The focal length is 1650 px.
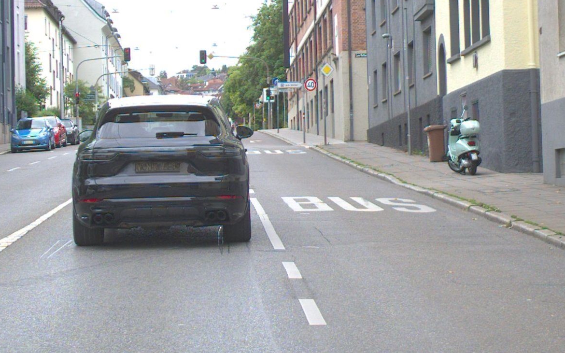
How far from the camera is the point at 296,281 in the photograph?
1501cm

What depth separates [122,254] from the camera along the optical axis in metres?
17.8

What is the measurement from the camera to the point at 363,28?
73958mm

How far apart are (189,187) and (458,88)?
88.7 feet

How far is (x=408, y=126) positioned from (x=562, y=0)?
2530 centimetres

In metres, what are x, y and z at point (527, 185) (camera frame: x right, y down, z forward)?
(4.37, 0.15, 29.71)

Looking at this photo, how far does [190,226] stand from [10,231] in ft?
14.8

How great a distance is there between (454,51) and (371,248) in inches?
1003

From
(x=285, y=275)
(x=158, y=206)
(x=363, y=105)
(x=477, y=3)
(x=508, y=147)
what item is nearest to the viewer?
(x=285, y=275)

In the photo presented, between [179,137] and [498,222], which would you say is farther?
[498,222]

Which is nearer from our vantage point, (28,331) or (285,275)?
(28,331)

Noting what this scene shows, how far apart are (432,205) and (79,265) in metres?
10.8

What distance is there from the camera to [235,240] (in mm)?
17944

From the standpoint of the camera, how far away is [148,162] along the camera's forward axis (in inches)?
681

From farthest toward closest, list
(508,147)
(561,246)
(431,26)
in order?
1. (431,26)
2. (508,147)
3. (561,246)

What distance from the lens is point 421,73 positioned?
47711mm

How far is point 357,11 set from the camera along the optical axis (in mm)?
74010

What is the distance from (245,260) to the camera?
17.0 metres

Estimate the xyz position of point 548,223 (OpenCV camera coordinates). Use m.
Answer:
(3.40, 0.59, 21.25)

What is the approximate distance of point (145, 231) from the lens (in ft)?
57.1

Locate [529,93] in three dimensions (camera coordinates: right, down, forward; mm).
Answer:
(5029, -1687, 33905)

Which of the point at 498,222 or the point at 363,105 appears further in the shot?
the point at 363,105

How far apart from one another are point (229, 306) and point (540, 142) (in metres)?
21.5
